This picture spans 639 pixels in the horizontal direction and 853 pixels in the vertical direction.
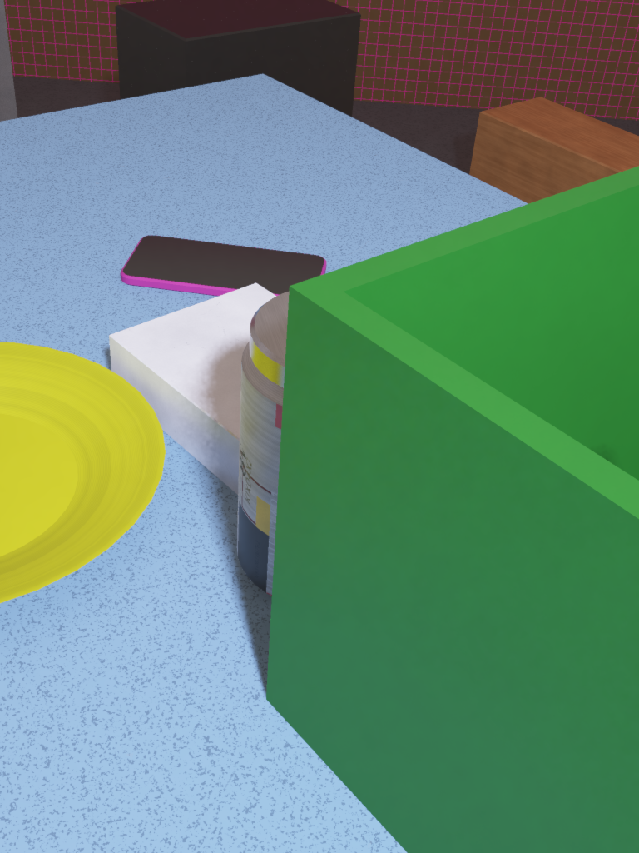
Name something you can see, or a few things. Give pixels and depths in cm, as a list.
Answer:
- phone [215,266]: 77.5 cm

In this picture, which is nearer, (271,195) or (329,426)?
(329,426)

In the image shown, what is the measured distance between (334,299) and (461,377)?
0.056m

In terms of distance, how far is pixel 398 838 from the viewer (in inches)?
15.96

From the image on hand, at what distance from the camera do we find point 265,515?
0.475 metres

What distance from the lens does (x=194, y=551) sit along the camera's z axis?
0.534 meters

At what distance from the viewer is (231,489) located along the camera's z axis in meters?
0.575

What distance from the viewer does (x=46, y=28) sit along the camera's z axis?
361.0 cm

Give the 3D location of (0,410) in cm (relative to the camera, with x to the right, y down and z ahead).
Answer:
(-20.0, -1.0, 61.4)

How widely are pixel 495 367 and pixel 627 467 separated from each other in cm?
19.7

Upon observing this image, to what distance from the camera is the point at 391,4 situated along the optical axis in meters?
3.549

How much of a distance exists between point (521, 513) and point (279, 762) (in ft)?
0.697

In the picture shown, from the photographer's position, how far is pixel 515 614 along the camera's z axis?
296 mm

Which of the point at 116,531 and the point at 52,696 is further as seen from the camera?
the point at 116,531

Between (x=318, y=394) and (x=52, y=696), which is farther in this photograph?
(x=52, y=696)

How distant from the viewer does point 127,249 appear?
80.5cm

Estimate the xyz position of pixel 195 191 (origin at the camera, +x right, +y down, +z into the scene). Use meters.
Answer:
(-0.114, -0.217, 0.905)

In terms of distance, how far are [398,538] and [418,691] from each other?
6.4cm
